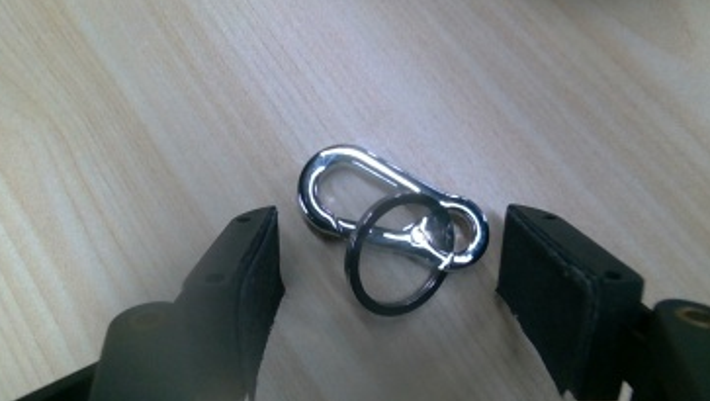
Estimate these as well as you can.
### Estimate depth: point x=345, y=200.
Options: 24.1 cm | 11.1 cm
11.1 cm

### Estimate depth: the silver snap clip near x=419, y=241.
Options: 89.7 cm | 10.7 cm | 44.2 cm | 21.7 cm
10.7 cm

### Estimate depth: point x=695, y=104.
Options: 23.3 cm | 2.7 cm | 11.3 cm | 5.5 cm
11.3 cm

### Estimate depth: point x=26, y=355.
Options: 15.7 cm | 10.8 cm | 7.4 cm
10.8 cm

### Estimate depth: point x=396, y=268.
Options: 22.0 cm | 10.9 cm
10.9 cm

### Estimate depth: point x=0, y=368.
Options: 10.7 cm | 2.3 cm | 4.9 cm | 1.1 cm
10.7 cm

